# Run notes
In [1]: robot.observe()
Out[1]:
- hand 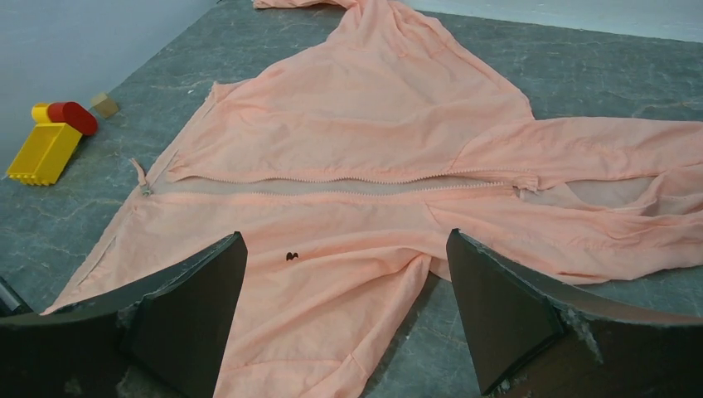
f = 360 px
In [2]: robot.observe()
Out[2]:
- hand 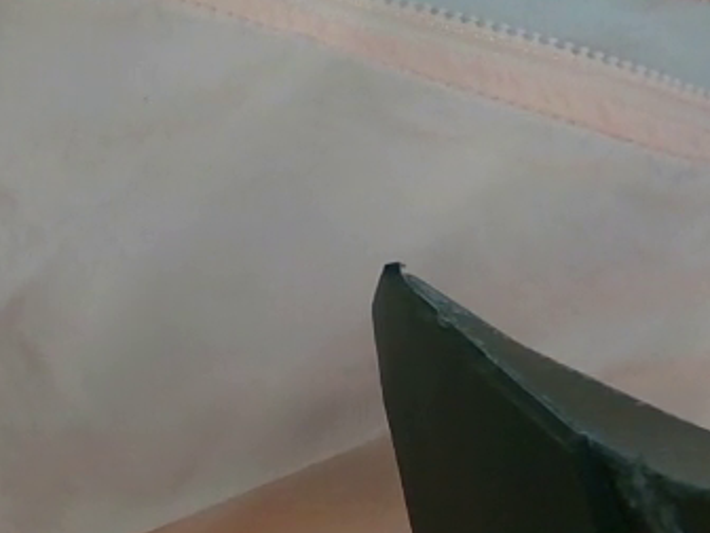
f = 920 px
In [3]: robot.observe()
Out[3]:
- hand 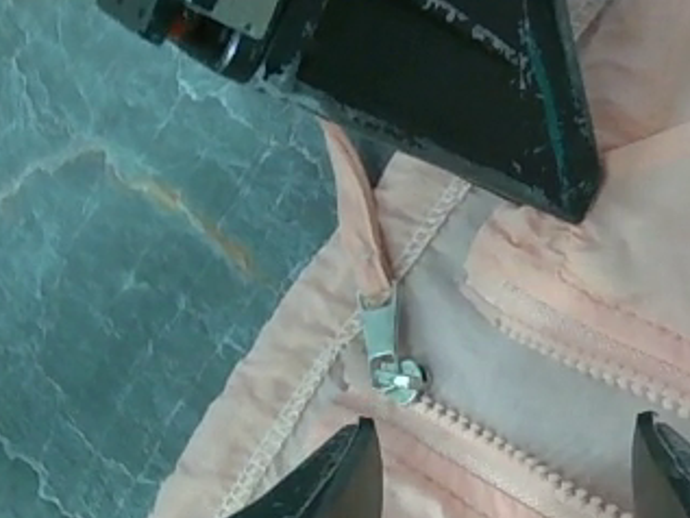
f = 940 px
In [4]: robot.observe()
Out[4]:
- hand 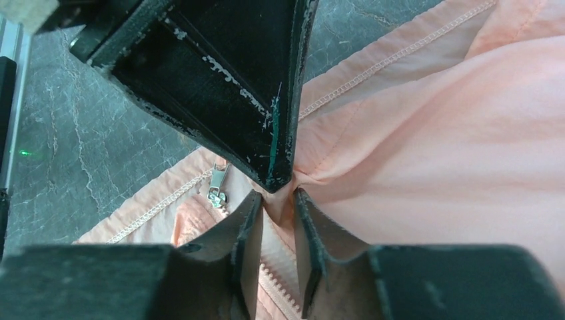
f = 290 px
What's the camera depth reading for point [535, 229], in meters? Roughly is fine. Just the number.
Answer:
0.13
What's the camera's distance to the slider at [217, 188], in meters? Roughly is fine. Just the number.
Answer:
0.19
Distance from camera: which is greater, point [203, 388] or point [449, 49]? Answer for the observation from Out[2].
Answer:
point [449, 49]
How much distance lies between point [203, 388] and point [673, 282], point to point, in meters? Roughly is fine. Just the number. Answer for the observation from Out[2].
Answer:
0.10
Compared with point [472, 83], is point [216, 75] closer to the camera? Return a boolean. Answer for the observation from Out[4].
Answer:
True
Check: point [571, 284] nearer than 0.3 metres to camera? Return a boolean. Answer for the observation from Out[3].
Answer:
True
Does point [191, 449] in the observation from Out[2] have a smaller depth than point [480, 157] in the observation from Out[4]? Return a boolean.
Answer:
False
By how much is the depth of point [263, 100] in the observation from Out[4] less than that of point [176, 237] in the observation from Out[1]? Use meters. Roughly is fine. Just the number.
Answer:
0.34
